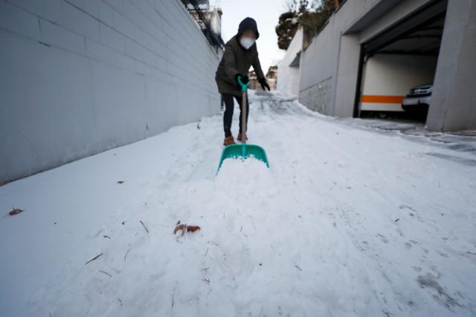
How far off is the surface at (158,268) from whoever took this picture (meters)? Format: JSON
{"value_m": 1.40}
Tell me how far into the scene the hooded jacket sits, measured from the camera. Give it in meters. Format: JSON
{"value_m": 3.18}
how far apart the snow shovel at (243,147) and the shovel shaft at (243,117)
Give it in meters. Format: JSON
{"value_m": 0.33}
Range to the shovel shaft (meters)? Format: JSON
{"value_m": 2.55}
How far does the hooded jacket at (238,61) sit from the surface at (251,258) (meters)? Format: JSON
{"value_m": 2.53}
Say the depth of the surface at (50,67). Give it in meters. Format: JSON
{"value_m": 2.22}
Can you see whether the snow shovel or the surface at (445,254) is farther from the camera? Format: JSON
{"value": "snow shovel"}
